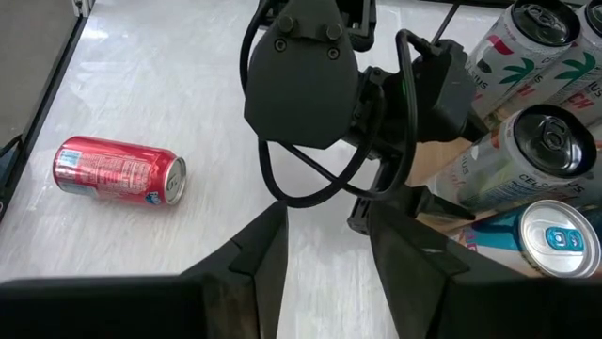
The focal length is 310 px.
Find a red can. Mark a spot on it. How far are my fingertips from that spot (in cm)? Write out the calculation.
Where the fingertips would meet: pixel (329, 222), depth ≈ 10.9 cm
Red can: pixel (103, 169), depth ≈ 31.1 cm
Ahead = object depth - fingertip depth = 31.1 - 10.9 = 20.2 cm
Right of the fingertips ≈ -21.0 cm
Down from the fingertips ≈ -2.0 cm
Distance = √(ahead² + right² + down²) = √(20.2² + (-21.0)² + (-2.0)²) = 29.2 cm
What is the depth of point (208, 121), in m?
0.416
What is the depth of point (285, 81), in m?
0.151
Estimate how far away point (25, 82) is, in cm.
39.6
